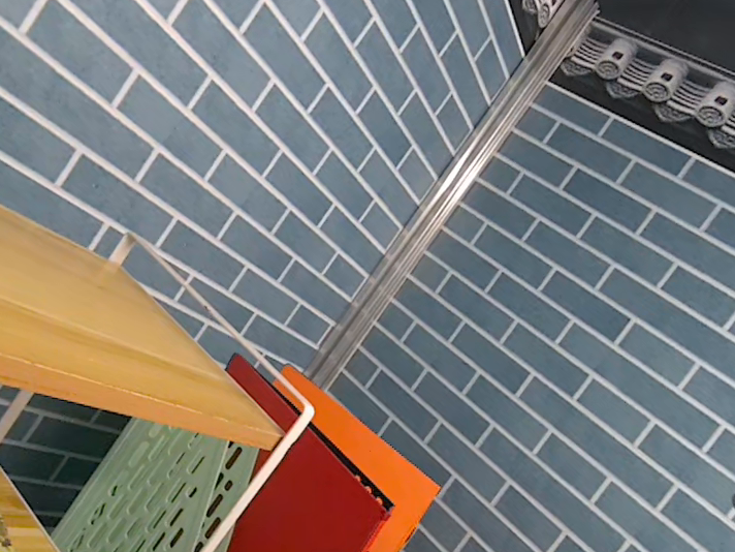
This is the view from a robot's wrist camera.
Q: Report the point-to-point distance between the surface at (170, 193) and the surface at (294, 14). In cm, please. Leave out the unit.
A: 20.5
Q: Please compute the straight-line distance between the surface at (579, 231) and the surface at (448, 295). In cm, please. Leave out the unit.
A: 19.3
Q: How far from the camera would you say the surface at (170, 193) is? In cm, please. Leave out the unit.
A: 72.4
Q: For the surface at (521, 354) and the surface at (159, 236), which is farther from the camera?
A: surface at (521, 354)
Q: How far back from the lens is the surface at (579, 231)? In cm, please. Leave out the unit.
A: 92.2
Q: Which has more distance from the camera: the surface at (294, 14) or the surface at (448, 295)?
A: surface at (448, 295)
